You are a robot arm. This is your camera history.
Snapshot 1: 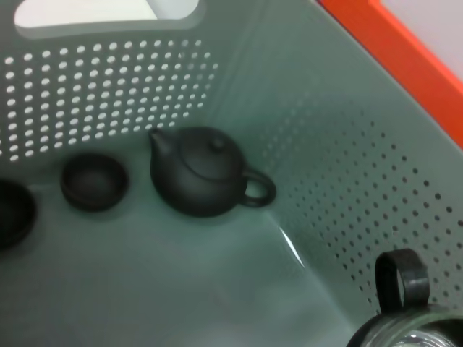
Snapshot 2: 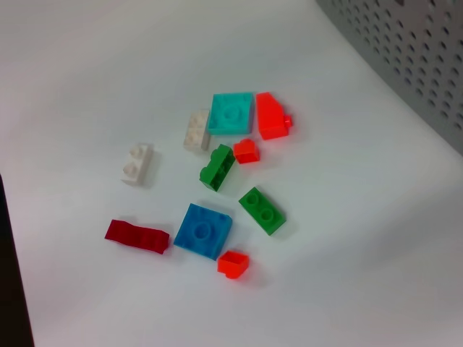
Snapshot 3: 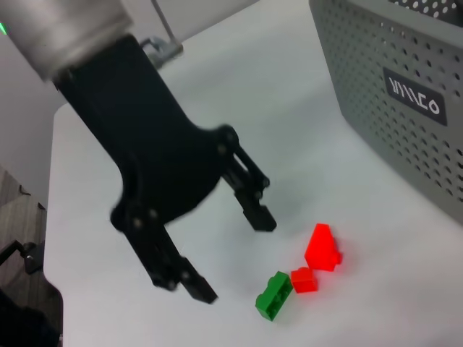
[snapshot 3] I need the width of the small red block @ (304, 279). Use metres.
0.017 meters
